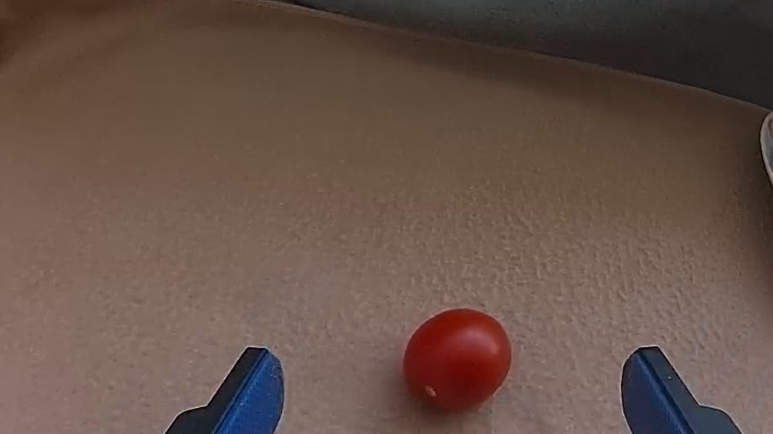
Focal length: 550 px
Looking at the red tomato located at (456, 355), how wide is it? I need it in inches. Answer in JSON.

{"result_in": 1.2}

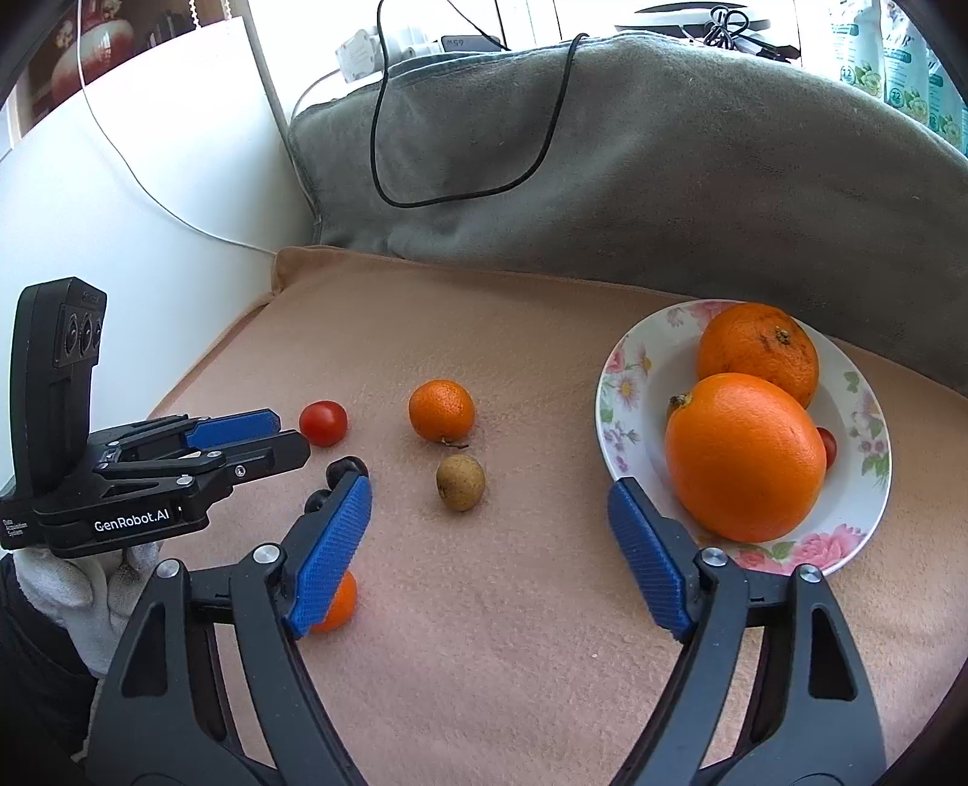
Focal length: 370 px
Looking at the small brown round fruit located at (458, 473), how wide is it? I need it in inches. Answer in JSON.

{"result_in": 0.9}

